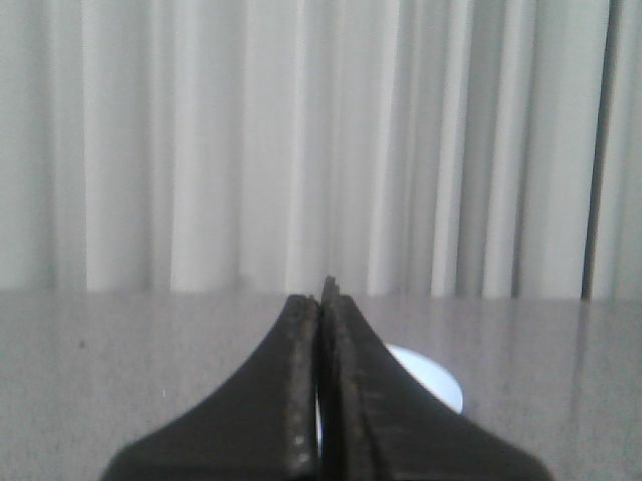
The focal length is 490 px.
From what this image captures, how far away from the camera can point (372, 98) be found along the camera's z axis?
75.8 cm

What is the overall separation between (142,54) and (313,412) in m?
0.774

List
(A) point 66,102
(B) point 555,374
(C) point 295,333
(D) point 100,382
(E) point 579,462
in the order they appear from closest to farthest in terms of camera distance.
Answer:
(C) point 295,333, (E) point 579,462, (D) point 100,382, (B) point 555,374, (A) point 66,102

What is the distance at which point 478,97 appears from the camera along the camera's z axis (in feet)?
2.531

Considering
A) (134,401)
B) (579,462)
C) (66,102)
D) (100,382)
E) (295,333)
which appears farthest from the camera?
(66,102)

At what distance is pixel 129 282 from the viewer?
776 millimetres

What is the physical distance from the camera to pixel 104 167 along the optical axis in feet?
2.418

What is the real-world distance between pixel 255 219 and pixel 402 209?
23.5 centimetres

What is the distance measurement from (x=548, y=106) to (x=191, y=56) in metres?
0.550

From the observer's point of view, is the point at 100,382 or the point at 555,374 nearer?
the point at 100,382

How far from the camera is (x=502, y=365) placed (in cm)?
52.6

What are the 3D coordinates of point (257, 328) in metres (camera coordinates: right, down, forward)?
(-0.081, 0.138, 0.617)

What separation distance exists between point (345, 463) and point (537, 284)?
83.1 cm

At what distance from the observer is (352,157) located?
77.8 cm

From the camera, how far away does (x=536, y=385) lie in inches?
19.00

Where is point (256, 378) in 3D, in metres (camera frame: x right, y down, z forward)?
(-0.011, 0.026, 0.081)

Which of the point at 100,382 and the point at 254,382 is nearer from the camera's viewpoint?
the point at 254,382

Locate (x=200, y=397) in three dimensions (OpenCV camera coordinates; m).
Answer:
(-0.108, 0.159, 0.438)

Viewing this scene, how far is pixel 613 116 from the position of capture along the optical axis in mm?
762

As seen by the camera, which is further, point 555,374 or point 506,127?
point 506,127

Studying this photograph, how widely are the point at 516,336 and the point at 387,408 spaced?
0.602 meters

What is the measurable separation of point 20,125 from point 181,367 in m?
0.479

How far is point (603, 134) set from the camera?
0.777 metres
